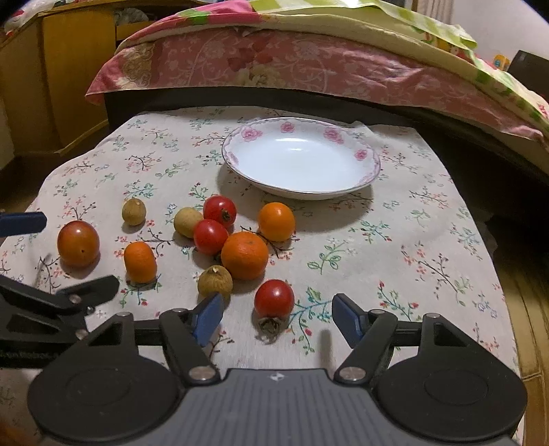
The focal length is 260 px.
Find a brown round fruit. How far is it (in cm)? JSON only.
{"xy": [77, 237], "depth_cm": 16.7}
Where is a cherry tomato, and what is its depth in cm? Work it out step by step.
Position in the image: (210, 234)
Edges: (200, 251), (216, 221)
Size in the image = √((216 − 200)² + (251 − 221)²) = 34 px
Actual size ≈ 2.7 cm
Depth = focal length × actual size ÷ size in the image = 260 × 2.7 ÷ 34 = 20.6 cm
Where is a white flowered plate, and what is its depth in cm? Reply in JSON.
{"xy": [300, 158], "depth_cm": 31.3}
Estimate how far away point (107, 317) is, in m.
0.157
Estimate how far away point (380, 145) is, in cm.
35.5
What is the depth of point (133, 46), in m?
0.360
